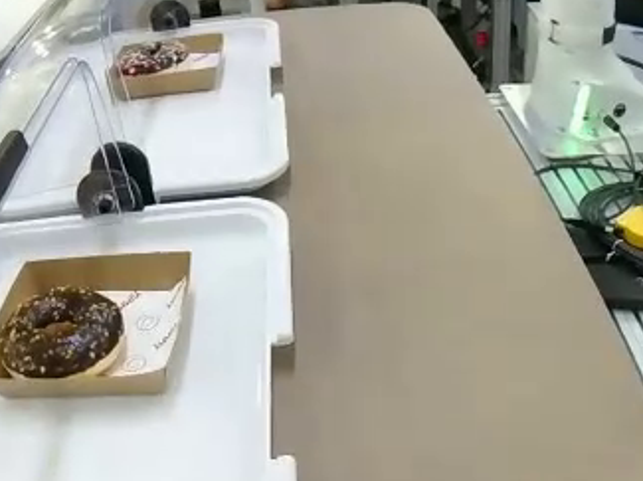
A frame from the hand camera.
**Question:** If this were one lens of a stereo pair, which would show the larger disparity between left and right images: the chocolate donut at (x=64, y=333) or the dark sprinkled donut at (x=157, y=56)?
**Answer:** The chocolate donut.

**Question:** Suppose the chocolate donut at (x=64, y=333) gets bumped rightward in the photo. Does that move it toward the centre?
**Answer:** Yes.

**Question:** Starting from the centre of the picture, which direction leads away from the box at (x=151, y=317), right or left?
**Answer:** Right.

